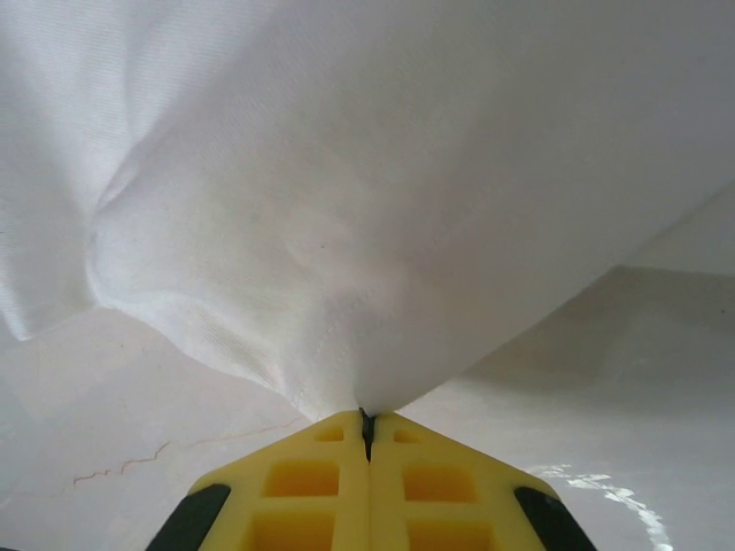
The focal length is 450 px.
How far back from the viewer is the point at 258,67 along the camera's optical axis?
88 millimetres

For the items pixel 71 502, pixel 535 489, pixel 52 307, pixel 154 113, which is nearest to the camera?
pixel 535 489

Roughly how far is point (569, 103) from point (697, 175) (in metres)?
0.022

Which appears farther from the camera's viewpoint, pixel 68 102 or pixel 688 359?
pixel 68 102

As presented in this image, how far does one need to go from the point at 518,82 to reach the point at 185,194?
0.076 m

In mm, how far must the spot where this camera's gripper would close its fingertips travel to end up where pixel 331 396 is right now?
21

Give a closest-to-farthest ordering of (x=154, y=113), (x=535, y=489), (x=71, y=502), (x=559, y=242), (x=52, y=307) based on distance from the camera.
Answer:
(x=535, y=489) < (x=559, y=242) < (x=154, y=113) < (x=52, y=307) < (x=71, y=502)

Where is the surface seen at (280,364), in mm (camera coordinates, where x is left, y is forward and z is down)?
(22, 118, 23)

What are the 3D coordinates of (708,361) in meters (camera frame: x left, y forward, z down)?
(-0.062, 0.081, 0.016)

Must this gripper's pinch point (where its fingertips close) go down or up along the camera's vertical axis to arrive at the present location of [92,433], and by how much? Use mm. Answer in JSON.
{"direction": "down", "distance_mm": 33}

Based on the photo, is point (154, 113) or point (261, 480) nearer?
point (261, 480)

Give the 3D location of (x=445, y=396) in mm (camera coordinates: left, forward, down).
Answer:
(-19, 107, 29)

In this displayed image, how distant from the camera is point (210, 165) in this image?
0.101 metres

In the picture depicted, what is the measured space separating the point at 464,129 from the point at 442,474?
0.189ft

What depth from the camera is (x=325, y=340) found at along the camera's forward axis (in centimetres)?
10.9

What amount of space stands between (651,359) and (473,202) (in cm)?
4.5

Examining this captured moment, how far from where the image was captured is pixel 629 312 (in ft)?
0.271

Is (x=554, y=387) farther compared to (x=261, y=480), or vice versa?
(x=554, y=387)

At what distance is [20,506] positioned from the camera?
0.269m

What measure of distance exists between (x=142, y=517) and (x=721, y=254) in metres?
0.238

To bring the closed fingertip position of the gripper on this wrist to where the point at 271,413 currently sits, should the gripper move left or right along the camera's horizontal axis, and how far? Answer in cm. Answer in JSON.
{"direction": "left", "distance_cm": 2.9}

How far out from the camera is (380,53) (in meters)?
0.079

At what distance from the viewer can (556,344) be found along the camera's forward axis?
0.091 meters

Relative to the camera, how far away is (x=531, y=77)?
2.82 inches

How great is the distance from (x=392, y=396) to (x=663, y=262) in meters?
0.064

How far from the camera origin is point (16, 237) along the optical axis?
0.405 ft

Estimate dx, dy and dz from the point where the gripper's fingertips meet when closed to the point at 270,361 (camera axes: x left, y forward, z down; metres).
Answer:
(0.026, 0.025, -0.011)
